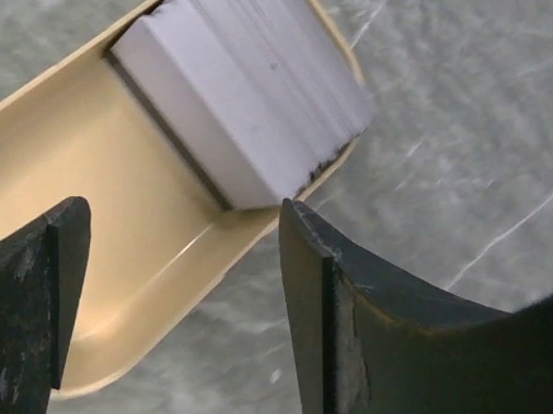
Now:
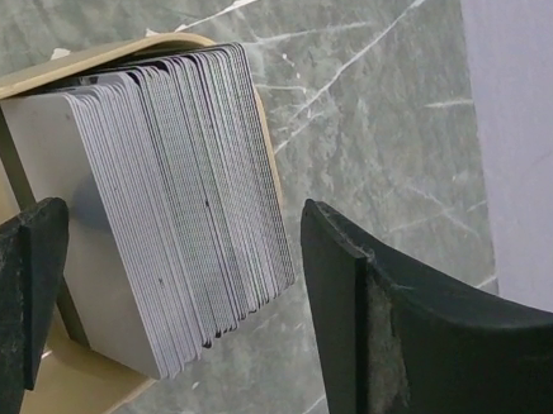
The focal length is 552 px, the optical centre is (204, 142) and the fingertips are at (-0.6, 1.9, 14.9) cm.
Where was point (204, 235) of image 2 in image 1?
[279, 90]
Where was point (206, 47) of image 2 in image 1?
out of view
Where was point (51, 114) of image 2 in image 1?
[142, 40]
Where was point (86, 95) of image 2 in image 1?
[157, 14]
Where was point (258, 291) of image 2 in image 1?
[341, 122]
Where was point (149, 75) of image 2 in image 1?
out of view
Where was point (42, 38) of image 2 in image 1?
[133, 4]
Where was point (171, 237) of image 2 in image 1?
[253, 97]
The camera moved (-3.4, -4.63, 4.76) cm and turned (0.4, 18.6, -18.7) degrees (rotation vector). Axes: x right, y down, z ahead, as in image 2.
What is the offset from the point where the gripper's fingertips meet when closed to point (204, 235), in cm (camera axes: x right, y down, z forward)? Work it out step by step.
Match in image 1: (279, 90)
Lens distortion: small
Without the rotation = (279, 90) rotated by (-0.4, -18.6, 18.7) degrees = (114, 91)
Disparity in y = 91 - 235 = -144 px
Pixels from centre = 91 - 142 = -51 px
Depth = (focal length * move down - pixels from centre * move ahead) / disparity = (552 * (-4.63) - (-51) * 4.76) / (-144) = (-2555.76 - (-242.76)) / (-144) = -2313 / (-144) = 16.1 cm
Right of the camera = (x - centre x) * depth / focal length = (204 - 204) * 16.1 / 552 = 0.0 cm
Down from the camera = (y - centre y) * depth / focal length = (235 - 142) * 16.1 / 552 = 2.7 cm
From the fingertips = (right, down, depth) - fingertips = (0.0, 2.7, 16.1) - (-0.6, 1.9, 14.9) = (0.6, 0.8, 1.2) cm
Between the fingers? maybe
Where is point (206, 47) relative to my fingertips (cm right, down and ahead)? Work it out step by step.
Match in image 1: out of view, so can't triangulate
Estimated depth: about 17.0 cm
Right of the camera = (x - centre x) * depth / focal length = (206 - 204) * 17.0 / 552 = 0.1 cm
Down from the camera = (y - centre y) * depth / focal length = (47 - 142) * 17.0 / 552 = -2.9 cm
From the fingertips = (right, down, depth) - fingertips = (0.1, -2.9, 17.0) - (-0.6, 1.9, 14.9) = (0.7, -4.8, 2.1) cm
Between the fingers? no
